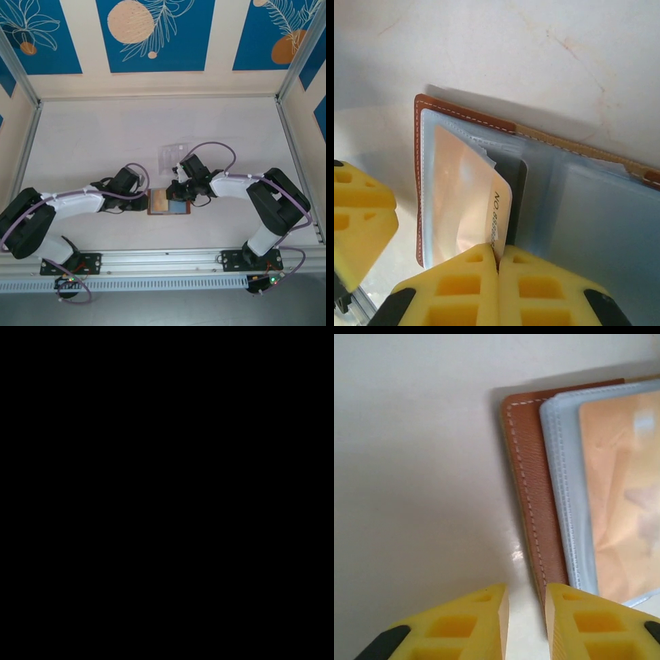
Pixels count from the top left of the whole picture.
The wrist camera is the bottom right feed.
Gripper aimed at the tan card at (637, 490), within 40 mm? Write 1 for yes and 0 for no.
0
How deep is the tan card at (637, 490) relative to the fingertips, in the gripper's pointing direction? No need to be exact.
0.03 m ahead.
